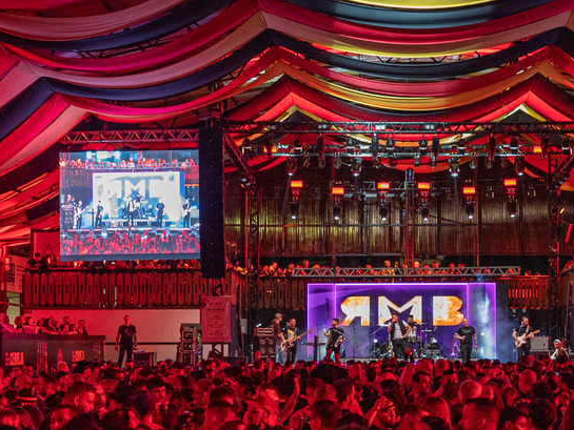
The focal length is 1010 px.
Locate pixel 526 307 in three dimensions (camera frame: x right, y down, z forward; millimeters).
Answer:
(6564, 2548, 27215)

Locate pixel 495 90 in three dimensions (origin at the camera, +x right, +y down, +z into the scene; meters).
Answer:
(3.66, -2.18, 17.47)

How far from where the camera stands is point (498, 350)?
26184mm

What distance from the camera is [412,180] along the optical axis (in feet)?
96.3

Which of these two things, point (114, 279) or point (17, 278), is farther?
point (17, 278)

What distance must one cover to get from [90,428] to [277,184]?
25825mm

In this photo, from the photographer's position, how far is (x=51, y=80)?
16.8 m

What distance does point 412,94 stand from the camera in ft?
55.2

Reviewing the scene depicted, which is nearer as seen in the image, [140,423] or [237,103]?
[140,423]

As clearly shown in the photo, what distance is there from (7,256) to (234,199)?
23.0 ft

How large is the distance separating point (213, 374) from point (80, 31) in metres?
4.74

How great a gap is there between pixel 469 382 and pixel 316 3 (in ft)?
21.6

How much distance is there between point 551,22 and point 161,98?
26.7 ft

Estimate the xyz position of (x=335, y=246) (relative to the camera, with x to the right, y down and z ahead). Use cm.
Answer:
(150, 97, 3098)

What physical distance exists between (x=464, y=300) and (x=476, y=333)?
94cm

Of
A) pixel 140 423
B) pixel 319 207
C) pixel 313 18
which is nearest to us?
pixel 140 423

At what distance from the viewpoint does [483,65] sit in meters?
15.4

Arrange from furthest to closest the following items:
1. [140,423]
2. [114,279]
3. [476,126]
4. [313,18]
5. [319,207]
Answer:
[319,207] > [114,279] > [476,126] > [313,18] > [140,423]

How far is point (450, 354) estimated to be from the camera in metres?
26.1

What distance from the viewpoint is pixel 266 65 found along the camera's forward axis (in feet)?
58.2

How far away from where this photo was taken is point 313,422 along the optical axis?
21.2 feet

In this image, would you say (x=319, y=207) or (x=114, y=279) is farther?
(x=319, y=207)

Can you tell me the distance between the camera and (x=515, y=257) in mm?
31418
